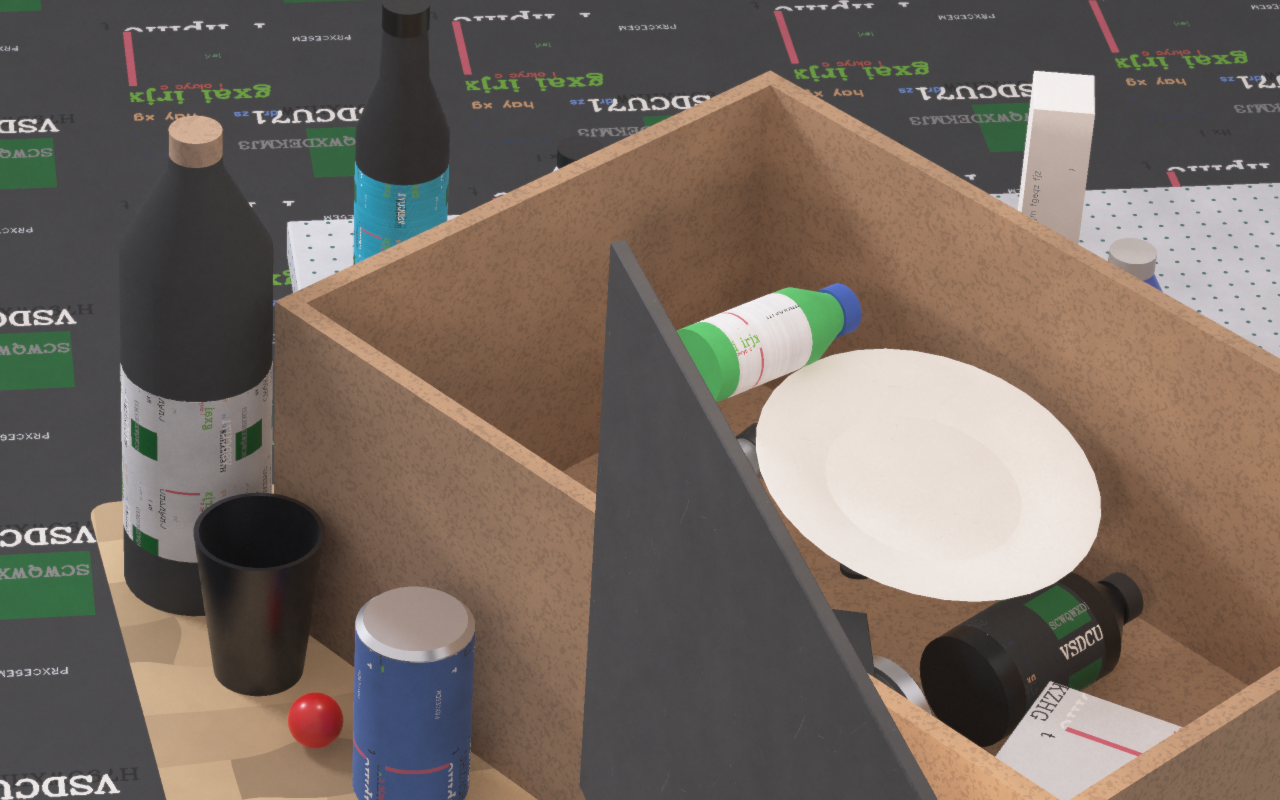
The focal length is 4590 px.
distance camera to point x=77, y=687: 3.84 m
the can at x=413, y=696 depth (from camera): 2.51 m
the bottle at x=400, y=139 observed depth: 2.88 m
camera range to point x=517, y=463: 2.48 m
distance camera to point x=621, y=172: 2.75 m
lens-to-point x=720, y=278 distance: 2.87 m
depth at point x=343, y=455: 2.61 m
